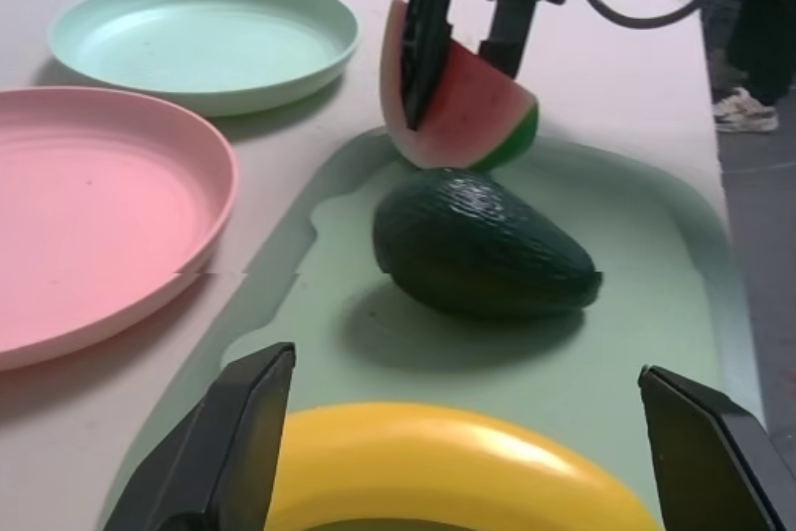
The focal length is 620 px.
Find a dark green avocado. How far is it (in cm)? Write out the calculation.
Pixel: (464, 247)
Edge pixels: (446, 311), (522, 200)
Size in the image = sqrt((522 - 446)^2 + (311 - 200)^2) = 135 px
Physical size: about 5.2 cm
Depth = focal length * physical size / size in the image = 620 * 5.2 / 135 = 23.9 cm
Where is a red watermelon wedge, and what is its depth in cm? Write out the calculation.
Pixel: (481, 119)
Edge pixels: (403, 154), (474, 55)
Size in the image = sqrt((474 - 403)^2 + (154 - 55)^2) = 122 px
Physical size: about 6.2 cm
Depth = focal length * physical size / size in the image = 620 * 6.2 / 122 = 31.5 cm
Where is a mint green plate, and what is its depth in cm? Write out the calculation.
Pixel: (214, 44)
Edge pixels: (52, 45), (355, 45)
Size in the image = 355 - 52 = 303 px
Physical size: about 19.1 cm
Depth = focal length * physical size / size in the image = 620 * 19.1 / 303 = 39.1 cm
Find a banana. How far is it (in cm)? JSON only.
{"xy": [366, 459], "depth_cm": 18.1}
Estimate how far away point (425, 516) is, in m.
0.184
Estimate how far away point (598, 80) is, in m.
0.443
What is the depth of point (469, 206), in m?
0.227
